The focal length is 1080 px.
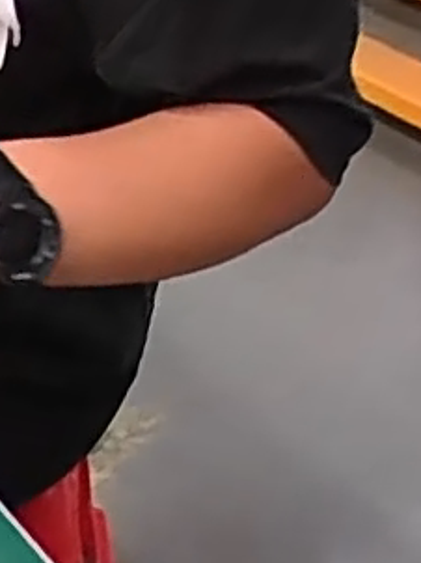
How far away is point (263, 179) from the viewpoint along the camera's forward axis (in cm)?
58.6

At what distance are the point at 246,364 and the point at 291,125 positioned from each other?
108.7 centimetres

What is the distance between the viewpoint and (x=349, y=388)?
5.540 feet

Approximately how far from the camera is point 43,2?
578 mm

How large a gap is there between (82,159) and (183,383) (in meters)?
1.070

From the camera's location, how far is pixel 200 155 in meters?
0.566

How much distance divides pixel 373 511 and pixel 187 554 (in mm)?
283

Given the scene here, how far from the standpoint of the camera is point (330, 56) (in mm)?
588

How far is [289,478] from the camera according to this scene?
1.496 metres

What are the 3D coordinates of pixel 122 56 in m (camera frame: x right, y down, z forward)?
(-0.046, -0.114, 0.555)

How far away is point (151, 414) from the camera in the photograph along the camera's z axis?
5.032 feet

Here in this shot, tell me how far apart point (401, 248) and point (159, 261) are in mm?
1447

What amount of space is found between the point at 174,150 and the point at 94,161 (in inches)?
1.88

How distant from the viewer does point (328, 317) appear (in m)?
1.791

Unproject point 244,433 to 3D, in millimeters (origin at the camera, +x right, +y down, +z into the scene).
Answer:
(49, 218, 1545)

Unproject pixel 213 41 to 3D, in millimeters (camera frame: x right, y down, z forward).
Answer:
(1, -121, 558)

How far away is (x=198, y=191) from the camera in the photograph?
1.848ft

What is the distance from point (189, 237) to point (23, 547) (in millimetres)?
216
